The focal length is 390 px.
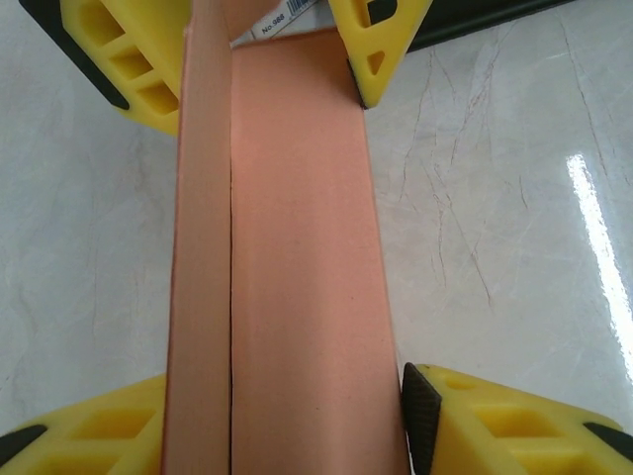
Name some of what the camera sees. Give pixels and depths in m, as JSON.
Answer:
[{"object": "box", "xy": [298, 248], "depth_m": 0.097}, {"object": "long slit", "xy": [231, 248], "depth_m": 0.099}]

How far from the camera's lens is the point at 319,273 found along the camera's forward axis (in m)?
0.095

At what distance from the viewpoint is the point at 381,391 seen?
0.085 metres

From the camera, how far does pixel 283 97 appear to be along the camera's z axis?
112 mm

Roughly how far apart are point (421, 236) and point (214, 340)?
0.146 metres

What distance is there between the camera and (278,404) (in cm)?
8.5

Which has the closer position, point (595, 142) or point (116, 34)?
point (116, 34)

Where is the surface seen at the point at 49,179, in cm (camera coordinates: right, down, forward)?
(-19.6, -4.4, 28.9)

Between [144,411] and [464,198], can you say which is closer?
[144,411]

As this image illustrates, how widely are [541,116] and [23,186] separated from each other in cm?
35.5

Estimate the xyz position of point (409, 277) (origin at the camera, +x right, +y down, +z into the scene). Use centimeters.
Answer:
(4.9, 1.9, 19.4)

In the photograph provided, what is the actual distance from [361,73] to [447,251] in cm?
11.6

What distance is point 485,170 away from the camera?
0.201m

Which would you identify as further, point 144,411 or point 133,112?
point 133,112

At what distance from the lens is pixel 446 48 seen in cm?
23.2

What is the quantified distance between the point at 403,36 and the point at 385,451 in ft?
0.317

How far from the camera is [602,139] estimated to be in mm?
190

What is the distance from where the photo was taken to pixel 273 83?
0.374 ft
